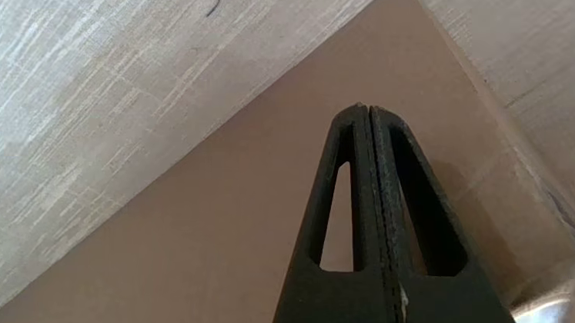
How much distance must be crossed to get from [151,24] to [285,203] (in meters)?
0.089

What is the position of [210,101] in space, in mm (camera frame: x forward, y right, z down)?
(223, -34, -27)

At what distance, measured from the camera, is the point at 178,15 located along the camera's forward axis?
0.195m

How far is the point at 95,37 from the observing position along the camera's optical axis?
19.8 cm

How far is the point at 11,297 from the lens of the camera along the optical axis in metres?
0.292

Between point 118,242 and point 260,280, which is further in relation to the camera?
point 118,242

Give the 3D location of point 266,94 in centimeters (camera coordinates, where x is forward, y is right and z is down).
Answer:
(21.9, -0.9, -3.0)

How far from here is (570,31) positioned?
216mm

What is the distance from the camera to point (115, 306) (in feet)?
0.712

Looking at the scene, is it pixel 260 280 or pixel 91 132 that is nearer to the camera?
pixel 260 280

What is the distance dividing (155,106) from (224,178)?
0.047 meters

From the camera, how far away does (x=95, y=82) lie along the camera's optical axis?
210 mm

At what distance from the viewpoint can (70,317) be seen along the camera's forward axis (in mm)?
239

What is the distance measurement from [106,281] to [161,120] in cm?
7.7

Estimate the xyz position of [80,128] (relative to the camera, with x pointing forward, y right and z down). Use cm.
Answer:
(22.4, -9.0, -1.5)

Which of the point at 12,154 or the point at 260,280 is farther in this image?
the point at 12,154

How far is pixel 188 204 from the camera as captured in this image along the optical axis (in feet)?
0.713

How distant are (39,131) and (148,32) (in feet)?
0.226

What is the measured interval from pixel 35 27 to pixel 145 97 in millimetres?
49

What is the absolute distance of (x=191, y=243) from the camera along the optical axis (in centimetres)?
20.2

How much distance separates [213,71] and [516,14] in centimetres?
13.5
